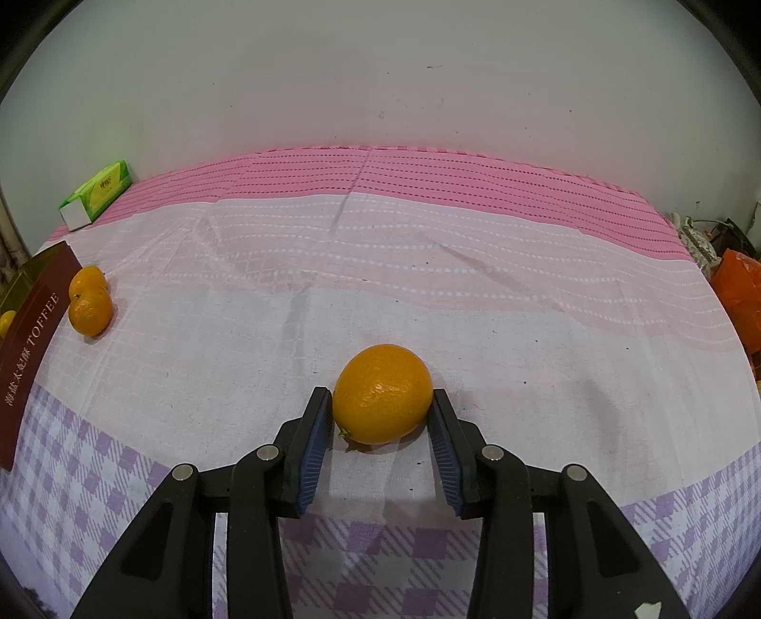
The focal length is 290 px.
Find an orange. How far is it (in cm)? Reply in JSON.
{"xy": [384, 390], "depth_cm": 9.5}
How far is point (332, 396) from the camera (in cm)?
11.4
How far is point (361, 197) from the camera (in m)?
0.237
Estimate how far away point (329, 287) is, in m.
0.165
